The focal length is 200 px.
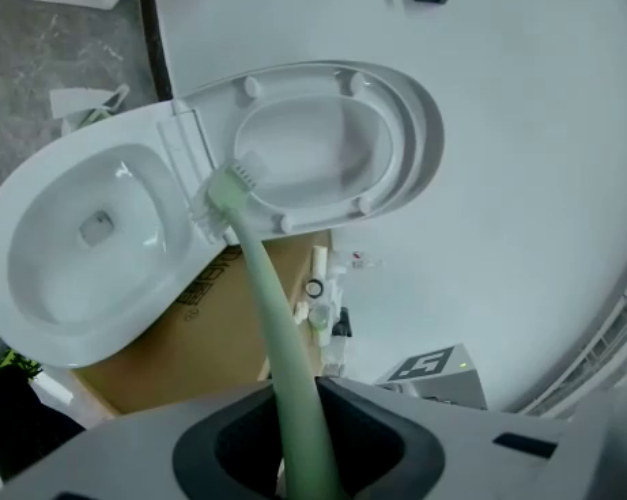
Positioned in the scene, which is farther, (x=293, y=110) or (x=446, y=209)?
(x=446, y=209)

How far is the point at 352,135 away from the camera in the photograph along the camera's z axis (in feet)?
1.514

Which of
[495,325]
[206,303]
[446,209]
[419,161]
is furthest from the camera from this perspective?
[495,325]

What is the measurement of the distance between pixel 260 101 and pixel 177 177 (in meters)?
0.247

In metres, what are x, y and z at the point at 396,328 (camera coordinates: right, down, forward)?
(0.403, 0.370, 0.908)

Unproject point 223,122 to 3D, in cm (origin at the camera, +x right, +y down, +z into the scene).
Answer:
(-19.5, -28.8, 40.6)

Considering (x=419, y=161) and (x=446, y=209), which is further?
(x=446, y=209)

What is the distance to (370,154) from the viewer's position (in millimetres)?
482

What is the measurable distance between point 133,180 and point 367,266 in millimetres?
802

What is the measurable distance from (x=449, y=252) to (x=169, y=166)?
2.960 ft

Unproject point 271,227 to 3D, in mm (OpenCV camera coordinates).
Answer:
(-108, -59, 526)

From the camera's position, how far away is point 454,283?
2.453 ft

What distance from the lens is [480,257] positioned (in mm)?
672

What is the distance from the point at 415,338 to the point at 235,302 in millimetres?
926

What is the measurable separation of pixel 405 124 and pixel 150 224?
2.148ft

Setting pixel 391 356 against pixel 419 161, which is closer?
pixel 419 161

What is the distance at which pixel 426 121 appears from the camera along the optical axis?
1.363ft

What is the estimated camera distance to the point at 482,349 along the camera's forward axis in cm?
87.7

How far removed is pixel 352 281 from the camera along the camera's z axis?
0.836 meters

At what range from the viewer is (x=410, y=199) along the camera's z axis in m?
0.502

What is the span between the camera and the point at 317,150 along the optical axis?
1.600ft

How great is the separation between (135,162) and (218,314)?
422mm

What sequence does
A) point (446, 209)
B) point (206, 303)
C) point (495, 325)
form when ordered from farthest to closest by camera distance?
point (495, 325)
point (446, 209)
point (206, 303)
